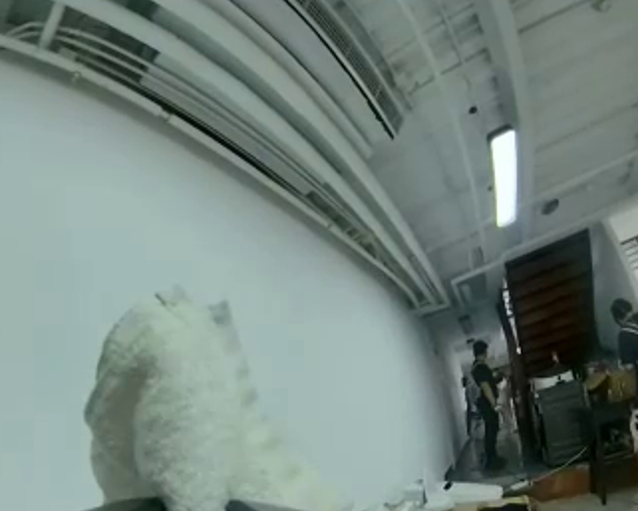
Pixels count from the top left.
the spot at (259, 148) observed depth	1.81m
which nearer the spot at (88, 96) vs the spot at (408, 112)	The spot at (88, 96)
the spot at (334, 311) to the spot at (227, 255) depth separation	0.74m
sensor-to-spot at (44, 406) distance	0.41m
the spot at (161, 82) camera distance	1.28m
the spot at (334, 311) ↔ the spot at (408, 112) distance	1.52m
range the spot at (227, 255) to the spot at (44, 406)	0.97m
